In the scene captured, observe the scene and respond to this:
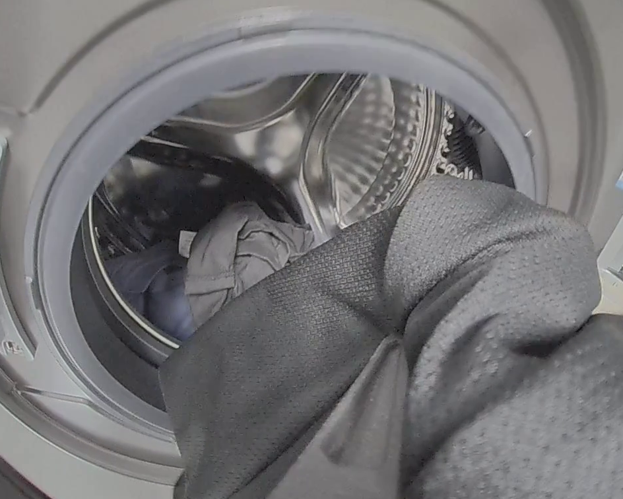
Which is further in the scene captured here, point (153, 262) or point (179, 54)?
point (153, 262)

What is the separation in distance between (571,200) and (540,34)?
154 millimetres

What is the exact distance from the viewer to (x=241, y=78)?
120mm

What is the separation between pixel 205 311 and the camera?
0.365m

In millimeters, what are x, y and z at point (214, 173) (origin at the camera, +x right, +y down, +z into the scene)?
(-126, -92, 444)

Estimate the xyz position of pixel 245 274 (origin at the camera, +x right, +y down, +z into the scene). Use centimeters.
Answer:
(-6.6, 2.6, 36.5)

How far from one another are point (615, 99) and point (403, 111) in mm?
321

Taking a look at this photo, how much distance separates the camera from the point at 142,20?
4.16 inches

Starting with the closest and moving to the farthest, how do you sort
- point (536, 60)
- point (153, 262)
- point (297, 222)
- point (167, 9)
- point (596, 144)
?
point (167, 9), point (536, 60), point (596, 144), point (153, 262), point (297, 222)

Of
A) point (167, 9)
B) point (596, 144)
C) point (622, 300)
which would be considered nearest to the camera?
point (167, 9)

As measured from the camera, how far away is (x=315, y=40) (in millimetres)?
115

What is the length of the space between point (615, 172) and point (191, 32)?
324mm

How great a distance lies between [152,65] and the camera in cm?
11.2

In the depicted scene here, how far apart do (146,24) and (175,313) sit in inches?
12.18

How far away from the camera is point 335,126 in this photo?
0.440 meters

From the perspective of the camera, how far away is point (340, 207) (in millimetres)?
531

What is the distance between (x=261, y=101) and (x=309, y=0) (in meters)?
0.298

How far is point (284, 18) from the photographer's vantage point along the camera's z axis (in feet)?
0.363

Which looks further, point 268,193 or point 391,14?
point 268,193

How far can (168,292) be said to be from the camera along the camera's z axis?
0.380 meters

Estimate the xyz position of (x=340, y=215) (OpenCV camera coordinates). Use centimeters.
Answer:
(4.3, -5.2, 54.0)

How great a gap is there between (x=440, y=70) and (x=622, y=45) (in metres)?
0.154
